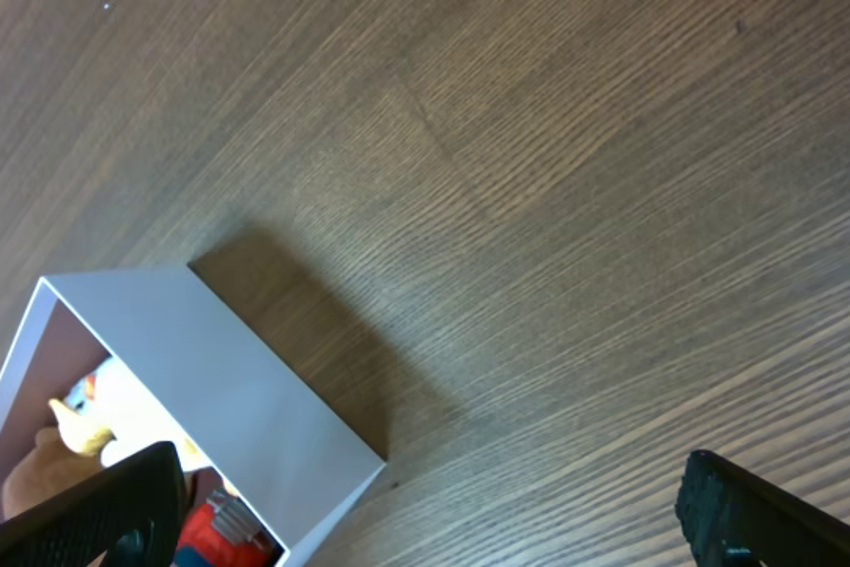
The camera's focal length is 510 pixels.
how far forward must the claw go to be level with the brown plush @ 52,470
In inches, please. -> approximately 6.2 inches
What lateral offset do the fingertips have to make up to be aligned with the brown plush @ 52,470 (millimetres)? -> 236 millimetres to the left
